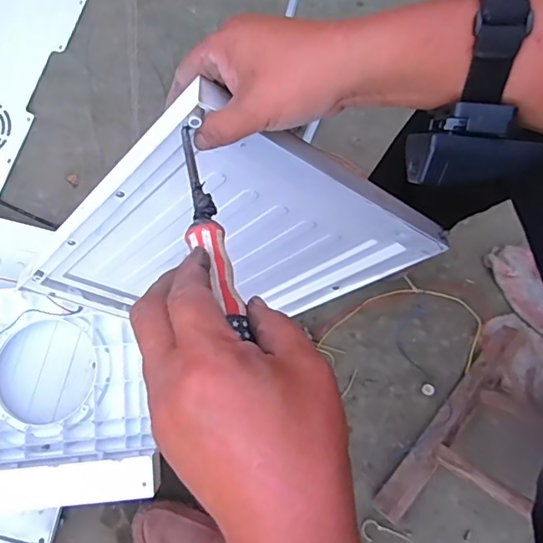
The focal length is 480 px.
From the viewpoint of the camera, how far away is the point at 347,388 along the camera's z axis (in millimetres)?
732

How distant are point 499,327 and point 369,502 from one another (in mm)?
315

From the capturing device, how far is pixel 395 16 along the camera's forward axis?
0.272m

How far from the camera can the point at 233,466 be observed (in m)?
0.206

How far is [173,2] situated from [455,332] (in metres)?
0.723

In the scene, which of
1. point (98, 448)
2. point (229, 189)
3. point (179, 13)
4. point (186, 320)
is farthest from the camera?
point (179, 13)

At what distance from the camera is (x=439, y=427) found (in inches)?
28.39

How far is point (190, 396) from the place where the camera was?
0.685 feet

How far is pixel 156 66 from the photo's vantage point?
0.791 m

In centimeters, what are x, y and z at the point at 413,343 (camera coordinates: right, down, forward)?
(20.3, 10.3, 75.2)

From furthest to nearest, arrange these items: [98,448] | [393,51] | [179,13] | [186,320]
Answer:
[179,13] → [98,448] → [393,51] → [186,320]

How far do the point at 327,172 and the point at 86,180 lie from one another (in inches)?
19.45

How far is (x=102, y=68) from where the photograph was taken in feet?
2.540

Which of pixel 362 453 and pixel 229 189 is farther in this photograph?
pixel 362 453

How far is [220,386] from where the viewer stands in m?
0.207

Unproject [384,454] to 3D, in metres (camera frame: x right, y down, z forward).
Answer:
(0.152, 0.252, 0.720)

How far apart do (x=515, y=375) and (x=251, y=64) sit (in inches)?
25.54

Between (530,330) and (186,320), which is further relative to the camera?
(530,330)

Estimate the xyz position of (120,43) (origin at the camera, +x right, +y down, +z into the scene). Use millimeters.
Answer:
(-263, -398, 791)

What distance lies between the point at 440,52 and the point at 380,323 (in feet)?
1.717

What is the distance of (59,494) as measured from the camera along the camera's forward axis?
53.6 cm

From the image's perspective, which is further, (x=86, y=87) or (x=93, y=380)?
(x=86, y=87)

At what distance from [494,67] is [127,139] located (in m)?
0.604
